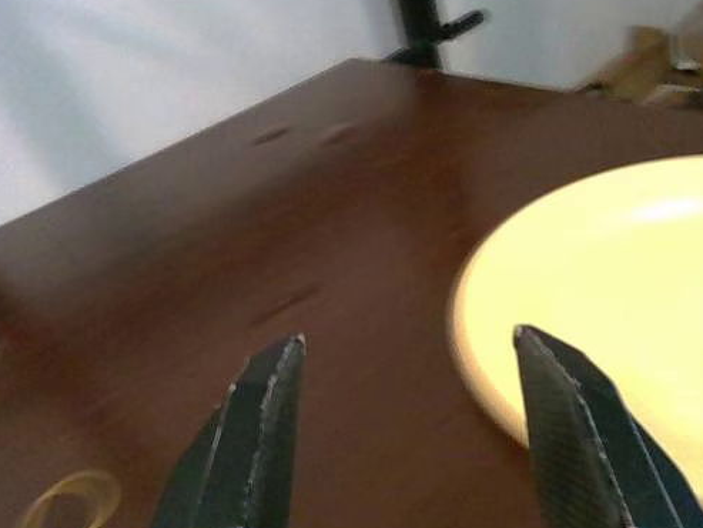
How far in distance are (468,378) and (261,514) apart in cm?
15.2

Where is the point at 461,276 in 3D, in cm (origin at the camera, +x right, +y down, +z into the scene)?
(5.3, 0.6, 27.6)

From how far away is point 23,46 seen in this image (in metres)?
0.843

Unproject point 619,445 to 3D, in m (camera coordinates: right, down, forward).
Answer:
(0.035, 0.023, 0.073)

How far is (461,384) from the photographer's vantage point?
0.714ft

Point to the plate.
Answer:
(659, 318)

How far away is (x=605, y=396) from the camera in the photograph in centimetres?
8.1

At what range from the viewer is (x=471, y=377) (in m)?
0.208

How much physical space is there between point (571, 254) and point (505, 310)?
4.9cm

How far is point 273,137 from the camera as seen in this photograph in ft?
1.749

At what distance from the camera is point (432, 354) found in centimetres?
23.5

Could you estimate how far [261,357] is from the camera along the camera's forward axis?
3.73 inches

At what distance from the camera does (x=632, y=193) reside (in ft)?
0.876

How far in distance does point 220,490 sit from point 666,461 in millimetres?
56
